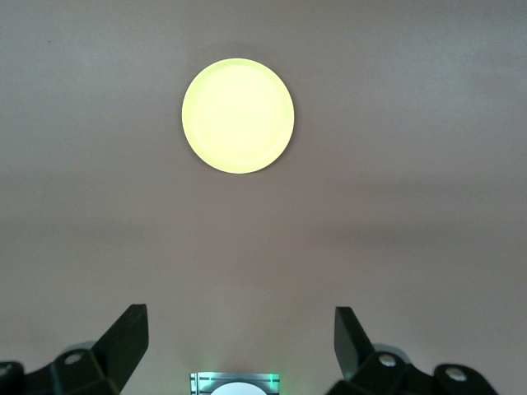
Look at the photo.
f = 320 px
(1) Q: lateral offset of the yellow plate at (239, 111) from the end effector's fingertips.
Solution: Left: 3.0 centimeters.
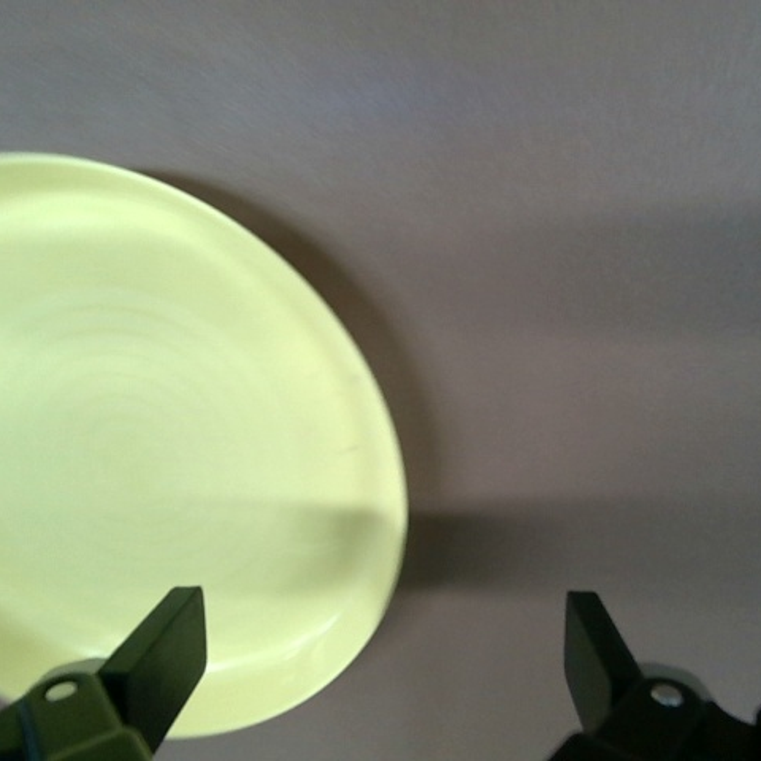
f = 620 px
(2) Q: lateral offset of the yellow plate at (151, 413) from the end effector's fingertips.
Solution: Left: 7.4 centimeters.
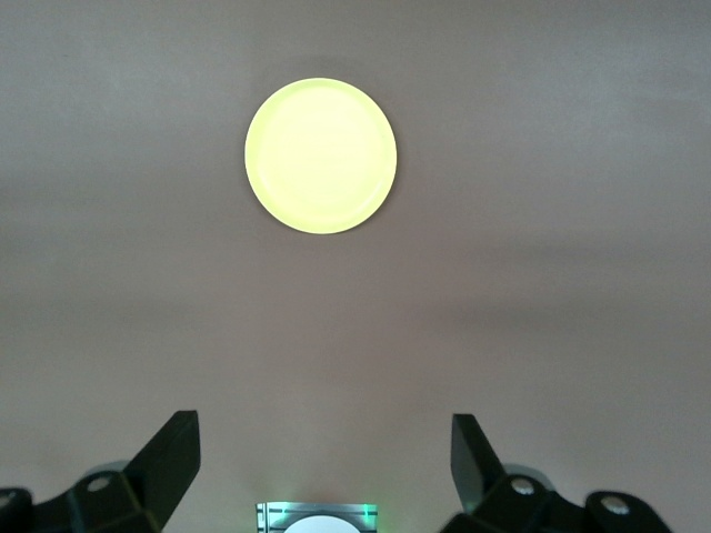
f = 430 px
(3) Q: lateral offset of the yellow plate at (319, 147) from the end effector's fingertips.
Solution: Left: 3.4 centimeters.
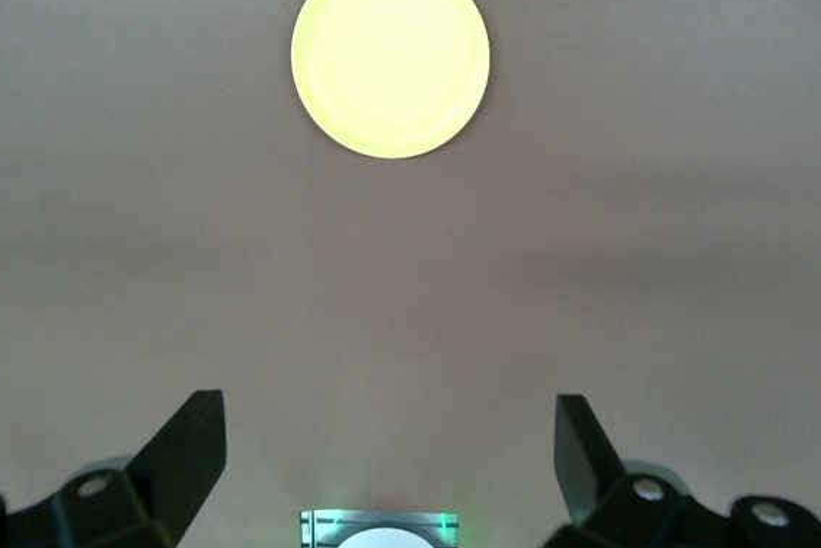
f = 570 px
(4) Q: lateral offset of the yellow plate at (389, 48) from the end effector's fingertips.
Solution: Left: 2.7 centimeters.
